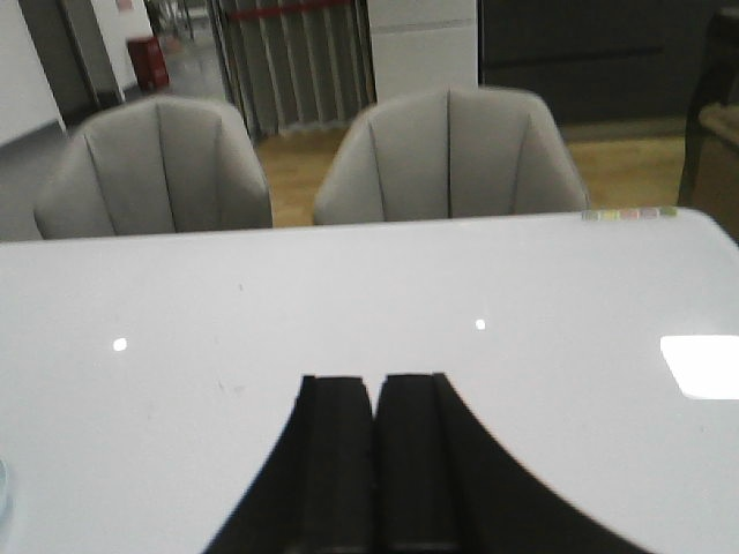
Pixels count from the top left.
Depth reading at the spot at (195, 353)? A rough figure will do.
68 cm.

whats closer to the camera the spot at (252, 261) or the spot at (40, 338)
The spot at (40, 338).

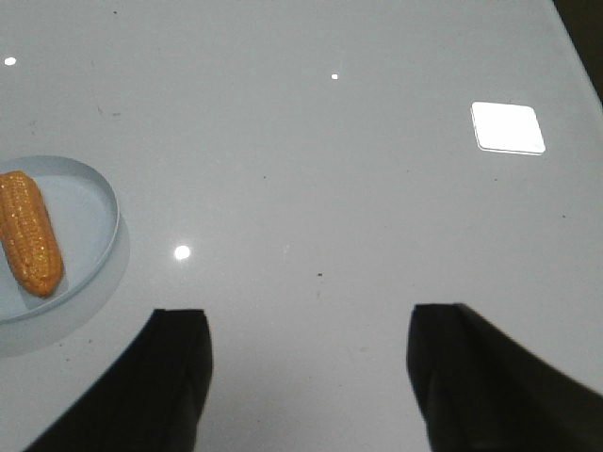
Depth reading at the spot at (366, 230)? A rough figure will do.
47 cm.

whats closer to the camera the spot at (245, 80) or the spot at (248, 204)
The spot at (248, 204).

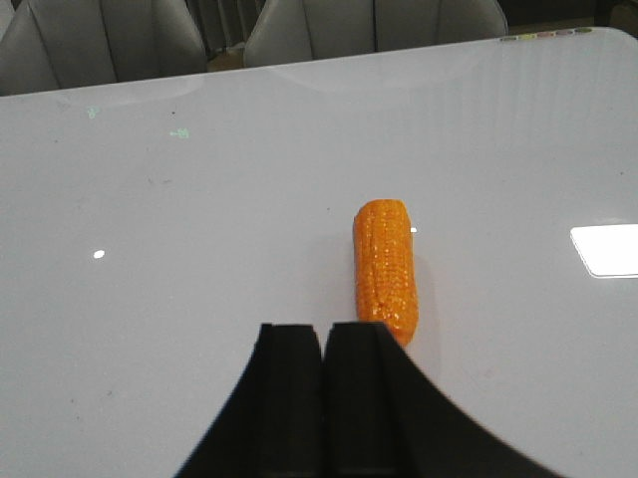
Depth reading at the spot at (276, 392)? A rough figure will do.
9 cm.

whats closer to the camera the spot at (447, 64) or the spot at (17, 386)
The spot at (17, 386).

